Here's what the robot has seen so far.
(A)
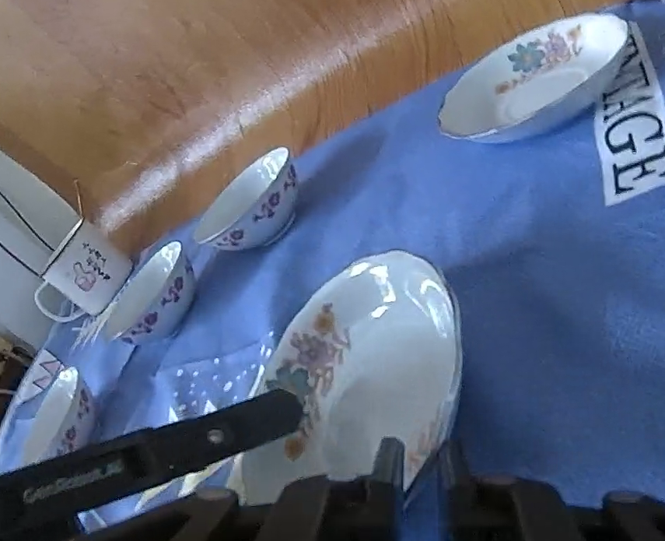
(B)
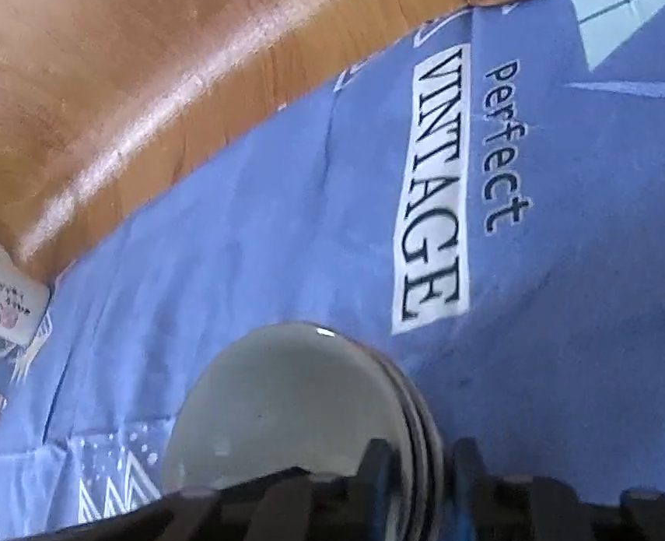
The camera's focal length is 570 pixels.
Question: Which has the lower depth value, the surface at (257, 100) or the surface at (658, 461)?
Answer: the surface at (658, 461)

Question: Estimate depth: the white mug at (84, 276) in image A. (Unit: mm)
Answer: 627 mm

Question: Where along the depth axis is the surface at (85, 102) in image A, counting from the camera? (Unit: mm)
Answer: 622 mm

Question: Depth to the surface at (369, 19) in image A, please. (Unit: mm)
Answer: 466 mm

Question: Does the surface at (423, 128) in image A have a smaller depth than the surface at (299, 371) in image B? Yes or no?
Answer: no

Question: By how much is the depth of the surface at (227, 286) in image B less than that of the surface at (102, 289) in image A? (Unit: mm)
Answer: 300 mm

